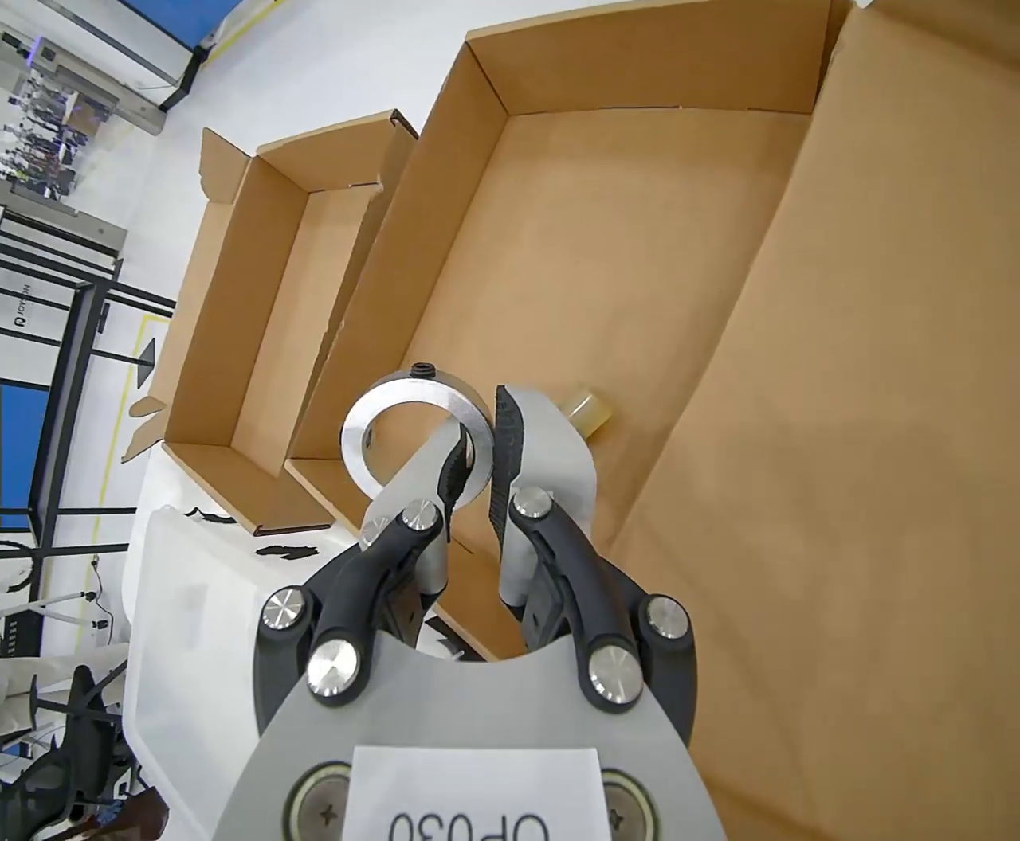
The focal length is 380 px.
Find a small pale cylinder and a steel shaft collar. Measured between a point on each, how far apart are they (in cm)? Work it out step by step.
Small pale cylinder: at (586, 410), depth ~ 22.1 cm
Steel shaft collar: at (356, 439), depth ~ 13.0 cm
Gap in the image plane ~ 10.0 cm
Depth gap = 22.1 - 13.0 = 9.1 cm
Total distance = sqrt(gap in the image plane**2 + depth gap**2) = sqrt(10.0**2 + 9.1**2) = 13.5 cm
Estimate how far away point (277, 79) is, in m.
2.147
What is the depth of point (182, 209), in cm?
257.6
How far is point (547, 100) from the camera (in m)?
0.265
